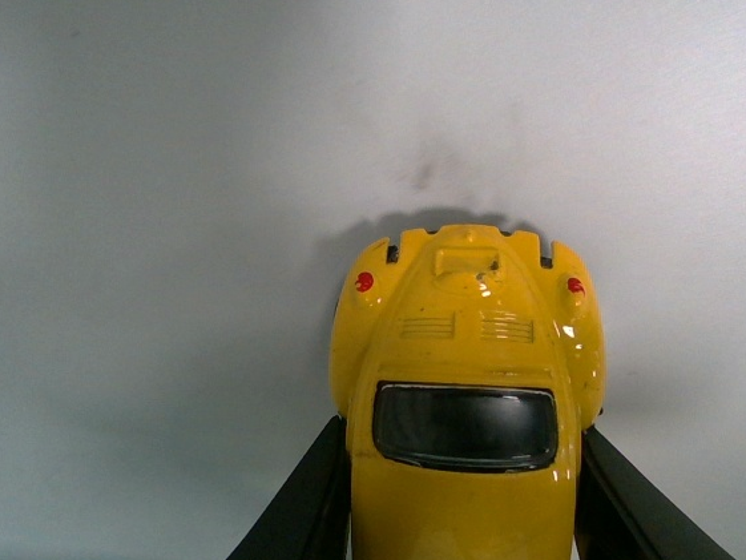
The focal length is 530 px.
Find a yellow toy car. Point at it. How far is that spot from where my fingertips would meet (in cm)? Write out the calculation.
Where the fingertips would meet: at (444, 420), depth ≈ 10.2 cm
Yellow toy car: at (468, 366), depth ≈ 7.4 cm
Forward = object depth - fingertip depth = 7.4 - 10.2 = -2.8 cm
Right of the fingertips ≈ 0.1 cm
Down from the fingertips ≈ -1.3 cm
Straight-line distance = √(forward² + right² + down²) = √((-2.8)² + 0.1² + (-1.3)²) = 3.1 cm
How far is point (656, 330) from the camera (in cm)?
9.9
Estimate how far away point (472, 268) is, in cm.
7.7
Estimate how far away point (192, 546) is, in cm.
14.8
